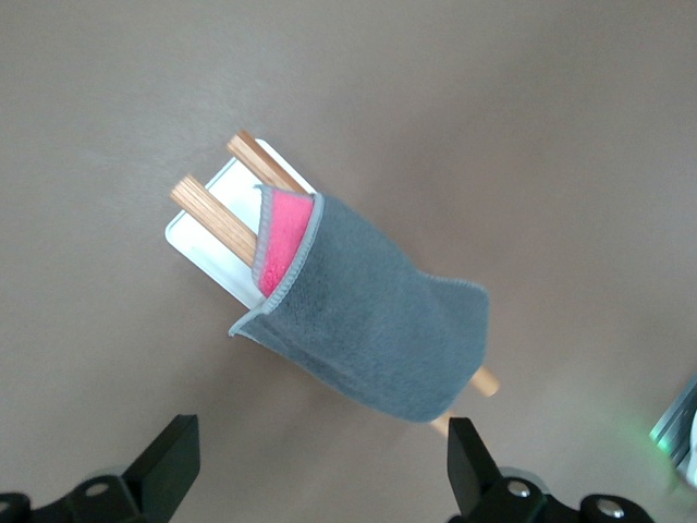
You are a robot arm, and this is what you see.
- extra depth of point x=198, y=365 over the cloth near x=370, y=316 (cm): 10.3
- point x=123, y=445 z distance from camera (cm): 32.4
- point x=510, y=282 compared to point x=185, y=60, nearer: point x=185, y=60
